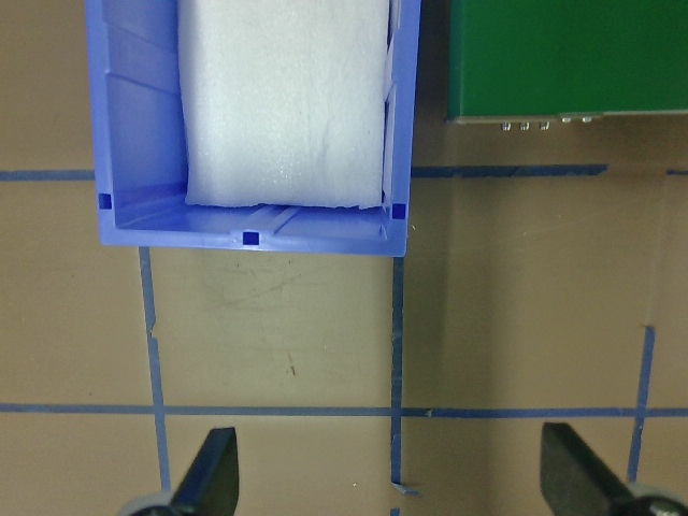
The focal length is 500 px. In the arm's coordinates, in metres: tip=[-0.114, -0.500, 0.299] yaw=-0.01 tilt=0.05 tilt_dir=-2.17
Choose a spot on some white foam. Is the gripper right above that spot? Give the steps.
White foam: pixel (283, 75)
Where the gripper would land: (371, 270)
Error right in the image ≈ -0.069 m
Error up in the image ≈ 0.168 m
Image right, in the arm's axes = (cos(yaw), sin(yaw)) = (cos(-0.01), sin(-0.01)) = (1.000, -0.010)
Image up, in the arm's axes = (-sin(yaw), cos(yaw)) = (0.010, 1.000)
Move = error right · image right + error up · image up = -0.069 · (1.000, -0.010) + 0.168 · (0.010, 1.000) = (-0.067, 0.169) m
Target = tip + move = (-0.114, -0.500) + (-0.067, 0.169) = (-0.181, -0.331) m
Distance to move = √((-0.067)² + 0.169²) = 0.182 m
Lined up (within 0.02 m)? 0.182 ≥ 0.02, so no
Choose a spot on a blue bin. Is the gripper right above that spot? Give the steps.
Blue bin: pixel (140, 140)
Where the gripper would land: (371, 270)
Error right in the image ≈ -0.163 m
Error up in the image ≈ 0.114 m
Image right, in the arm's axes = (cos(yaw), sin(yaw)) = (cos(-0.01), sin(-0.01)) = (1.000, -0.010)
Image up, in the arm's axes = (-sin(yaw), cos(yaw)) = (0.010, 1.000)
Move = error right · image right + error up · image up = -0.163 · (1.000, -0.010) + 0.114 · (0.010, 1.000) = (-0.162, 0.116) m
Target = tip + move = (-0.114, -0.500) + (-0.162, 0.116) = (-0.276, -0.384) m
Distance to move = √((-0.162)² + 0.116²) = 0.199 m
Lined up (within 0.02 m)? 0.199 ≥ 0.02, so no
